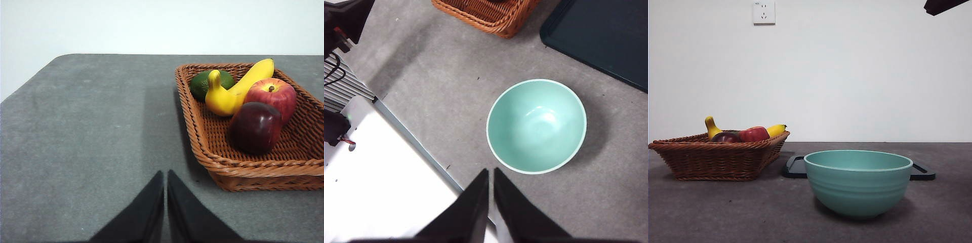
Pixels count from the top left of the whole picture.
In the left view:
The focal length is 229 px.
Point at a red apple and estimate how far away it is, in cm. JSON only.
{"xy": [270, 96], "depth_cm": 31.3}
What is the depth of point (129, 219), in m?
0.077
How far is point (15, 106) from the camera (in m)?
0.418
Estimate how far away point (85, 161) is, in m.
0.303
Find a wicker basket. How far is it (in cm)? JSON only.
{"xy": [203, 146], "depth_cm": 23.1}
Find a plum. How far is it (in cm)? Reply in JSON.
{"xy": [255, 127], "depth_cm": 27.8}
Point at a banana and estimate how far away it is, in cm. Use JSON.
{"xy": [235, 91], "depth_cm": 36.0}
